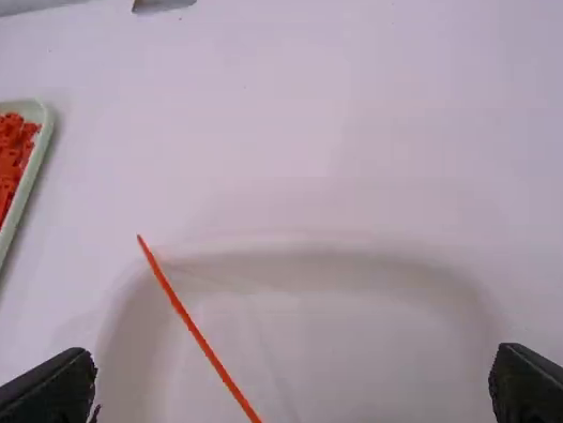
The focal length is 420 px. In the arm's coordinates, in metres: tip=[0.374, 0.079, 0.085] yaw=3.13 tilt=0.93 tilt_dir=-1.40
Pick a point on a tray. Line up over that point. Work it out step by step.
Tray: at (32, 109)
Where the gripper would land: (357, 396)
Gap right in the picture ≈ -0.247 m
Gap up in the picture ≈ 0.218 m
Picture right, in the arm's axes = (cos(yaw), sin(yaw)) = (cos(3.13), sin(3.13)) = (-1.000, 0.012)
Picture up, in the arm's axes = (-sin(yaw), cos(yaw)) = (-0.012, -1.000)
Move = gap right * picture right + gap up * picture up = -0.247 * (-1.000, 0.012) + 0.218 * (-0.012, -1.000) = (0.244, -0.221) m
Target = tip + move = (0.374, 0.079) + (0.244, -0.221) = (0.618, -0.142) m
Distance to move = sqrt(0.244^2 + (-0.221)^2) = 0.329 m
Lined up before moving (within 0.02 m)? 0.329 >= 0.02, so no
